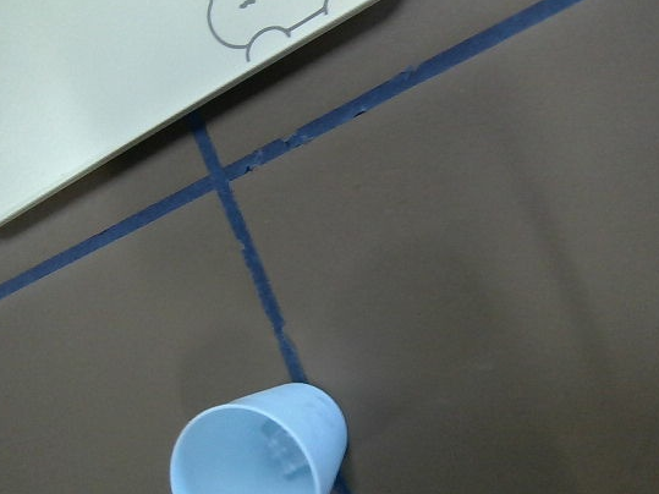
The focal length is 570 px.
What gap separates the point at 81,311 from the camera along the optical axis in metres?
0.386

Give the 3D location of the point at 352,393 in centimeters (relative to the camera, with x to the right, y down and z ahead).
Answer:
(1.4, 8.6, 33.0)

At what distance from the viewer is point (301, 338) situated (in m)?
0.339

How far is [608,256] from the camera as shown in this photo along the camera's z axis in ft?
0.949

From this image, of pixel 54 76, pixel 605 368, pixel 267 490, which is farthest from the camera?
pixel 54 76

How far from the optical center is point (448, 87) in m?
0.311

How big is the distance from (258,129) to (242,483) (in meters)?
0.205

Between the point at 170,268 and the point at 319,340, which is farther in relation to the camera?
the point at 170,268

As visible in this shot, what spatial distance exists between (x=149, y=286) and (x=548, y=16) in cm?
28.3

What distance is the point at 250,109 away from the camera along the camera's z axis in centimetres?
34.6

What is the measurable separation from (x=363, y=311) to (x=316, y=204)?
0.225 feet

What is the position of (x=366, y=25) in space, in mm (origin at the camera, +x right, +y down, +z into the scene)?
(21, -126, 324)

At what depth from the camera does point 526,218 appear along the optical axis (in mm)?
301

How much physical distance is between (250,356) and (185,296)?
0.058 metres

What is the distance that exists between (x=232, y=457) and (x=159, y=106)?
8.65 inches

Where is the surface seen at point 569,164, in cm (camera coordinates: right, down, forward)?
(12.4, -4.3, 29.4)

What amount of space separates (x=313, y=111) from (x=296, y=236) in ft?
0.243

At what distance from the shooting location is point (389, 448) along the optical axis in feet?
1.064

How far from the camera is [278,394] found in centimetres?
29.6

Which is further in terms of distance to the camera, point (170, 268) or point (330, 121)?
point (170, 268)

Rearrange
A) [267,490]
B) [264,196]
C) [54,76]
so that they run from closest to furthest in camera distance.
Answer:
[267,490] < [264,196] < [54,76]

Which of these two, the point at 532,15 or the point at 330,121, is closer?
the point at 532,15

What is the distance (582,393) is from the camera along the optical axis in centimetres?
29.4
